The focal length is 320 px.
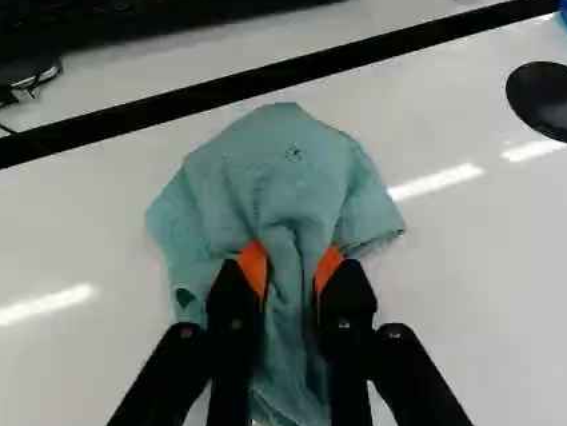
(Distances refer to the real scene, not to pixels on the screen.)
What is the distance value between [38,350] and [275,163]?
0.609ft

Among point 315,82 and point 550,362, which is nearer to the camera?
point 550,362

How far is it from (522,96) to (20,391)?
16.46 inches

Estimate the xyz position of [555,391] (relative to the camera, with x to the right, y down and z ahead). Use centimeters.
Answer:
(15.6, 10.3, 18.3)

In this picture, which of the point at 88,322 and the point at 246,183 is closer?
the point at 246,183

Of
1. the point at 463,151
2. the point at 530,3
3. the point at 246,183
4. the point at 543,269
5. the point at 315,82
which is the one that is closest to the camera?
the point at 246,183

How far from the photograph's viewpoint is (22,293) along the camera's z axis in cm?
20.9

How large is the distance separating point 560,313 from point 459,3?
0.292 m

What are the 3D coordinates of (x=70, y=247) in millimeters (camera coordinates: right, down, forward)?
(-147, 23, 221)

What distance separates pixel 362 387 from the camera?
104 mm

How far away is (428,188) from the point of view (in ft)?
0.768

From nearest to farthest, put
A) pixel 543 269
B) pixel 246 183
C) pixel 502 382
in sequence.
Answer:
pixel 246 183
pixel 502 382
pixel 543 269

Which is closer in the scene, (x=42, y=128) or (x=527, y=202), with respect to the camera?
(x=527, y=202)

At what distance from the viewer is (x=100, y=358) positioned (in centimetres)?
19.4

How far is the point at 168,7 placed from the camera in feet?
0.878

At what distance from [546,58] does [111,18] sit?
15.43 inches

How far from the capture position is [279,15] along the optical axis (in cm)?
30.1

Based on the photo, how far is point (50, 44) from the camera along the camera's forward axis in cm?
26.4

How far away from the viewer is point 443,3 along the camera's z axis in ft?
0.995

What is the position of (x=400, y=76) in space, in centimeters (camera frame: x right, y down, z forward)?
(10.4, -12.2, 27.6)

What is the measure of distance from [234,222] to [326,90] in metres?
0.174

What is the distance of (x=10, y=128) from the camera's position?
0.829 feet

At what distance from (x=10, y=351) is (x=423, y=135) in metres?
0.320
